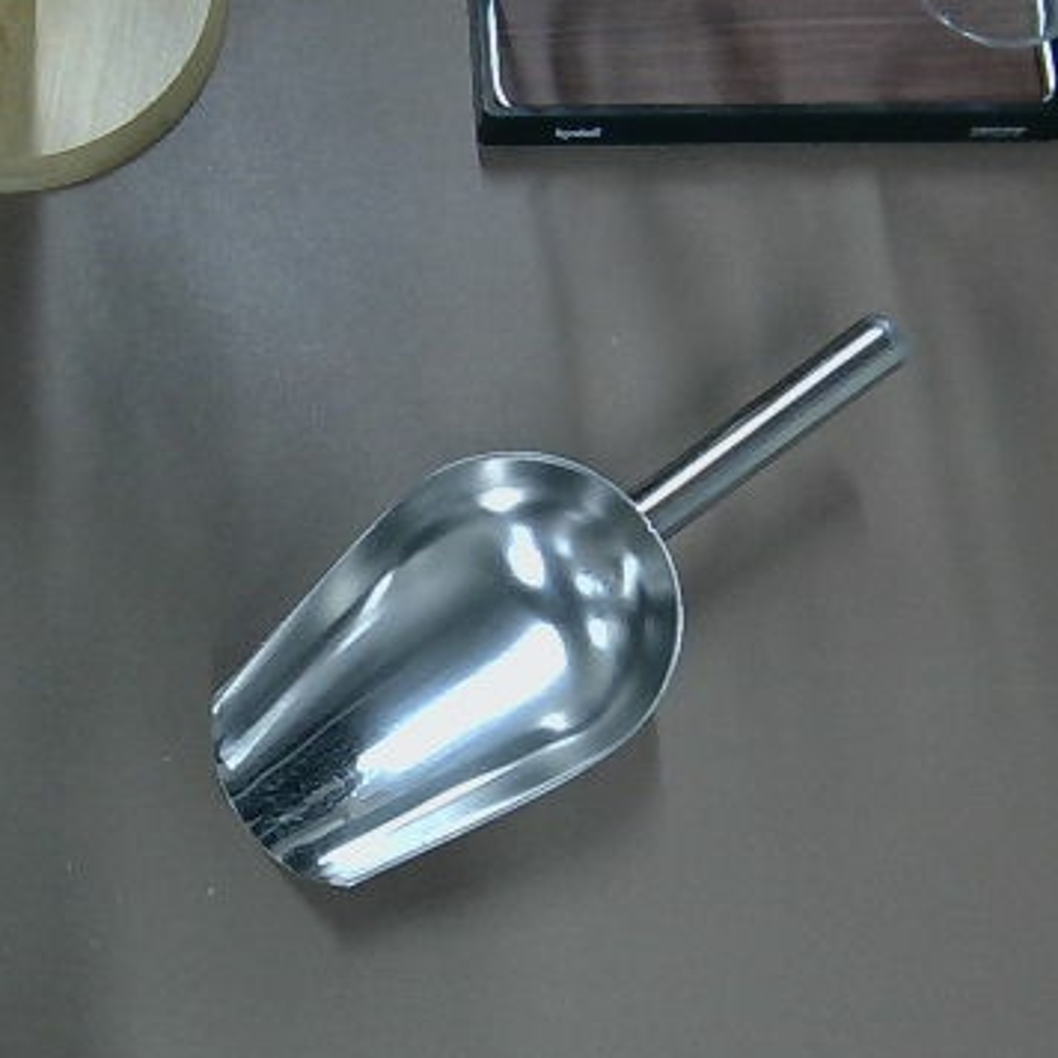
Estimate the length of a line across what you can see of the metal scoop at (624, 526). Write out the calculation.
True size ≈ 24.0 cm
Edge pixels: (257, 833), (875, 318)
Size in the image = √((875 - 257)² + (833 - 318)²) = 804 px
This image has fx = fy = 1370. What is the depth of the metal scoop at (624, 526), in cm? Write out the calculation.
Distance from the camera = focal length × true size / size in the image = 1370 × 24.0 / 804 = 40.9 cm
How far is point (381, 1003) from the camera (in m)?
0.41
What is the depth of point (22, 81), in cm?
46.2
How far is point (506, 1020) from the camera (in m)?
0.42
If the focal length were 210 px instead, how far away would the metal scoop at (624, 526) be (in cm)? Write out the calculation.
Distance from the camera = focal length × true size / size in the image = 210 × 24.0 / 804 = 6.3 cm
